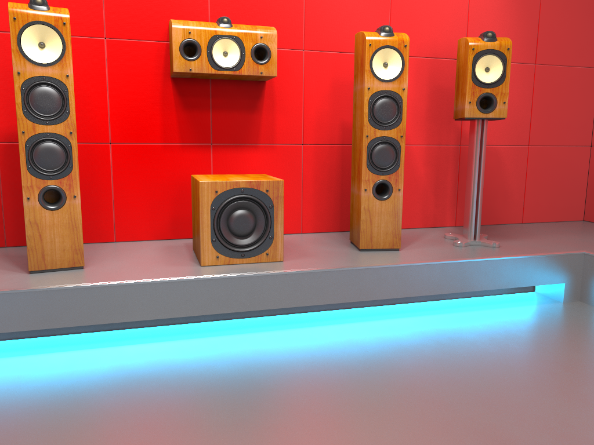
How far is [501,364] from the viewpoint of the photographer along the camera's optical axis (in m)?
1.82

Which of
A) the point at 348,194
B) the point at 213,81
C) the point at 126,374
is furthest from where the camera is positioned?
the point at 348,194

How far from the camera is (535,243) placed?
272 cm

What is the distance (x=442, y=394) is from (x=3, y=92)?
2.28 m

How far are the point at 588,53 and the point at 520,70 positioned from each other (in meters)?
0.53

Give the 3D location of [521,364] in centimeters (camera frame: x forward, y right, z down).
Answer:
(183, 80, 51)

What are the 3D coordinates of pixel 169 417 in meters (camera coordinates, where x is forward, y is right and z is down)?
(1.46, -0.36, 0.55)

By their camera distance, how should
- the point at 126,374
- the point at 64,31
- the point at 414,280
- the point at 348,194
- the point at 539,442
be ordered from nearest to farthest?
1. the point at 539,442
2. the point at 126,374
3. the point at 64,31
4. the point at 414,280
5. the point at 348,194

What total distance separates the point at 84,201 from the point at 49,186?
574 mm

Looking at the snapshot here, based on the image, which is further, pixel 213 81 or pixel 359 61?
pixel 213 81

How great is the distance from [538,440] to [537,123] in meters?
2.40

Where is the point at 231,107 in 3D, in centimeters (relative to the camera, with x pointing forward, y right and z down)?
(269, -34, -60)

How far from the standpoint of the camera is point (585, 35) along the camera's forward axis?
128 inches

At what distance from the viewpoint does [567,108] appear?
330 cm

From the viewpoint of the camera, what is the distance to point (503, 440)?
1368mm

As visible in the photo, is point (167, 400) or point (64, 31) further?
point (64, 31)

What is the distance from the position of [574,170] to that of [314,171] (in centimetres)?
181

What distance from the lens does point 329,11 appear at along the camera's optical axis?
2758mm

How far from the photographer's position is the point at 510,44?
96.4 inches

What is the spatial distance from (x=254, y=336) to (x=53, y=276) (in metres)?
0.82

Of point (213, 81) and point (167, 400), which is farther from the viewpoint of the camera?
point (213, 81)

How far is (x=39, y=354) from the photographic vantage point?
1.87m

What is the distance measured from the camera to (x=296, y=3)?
2.70 metres
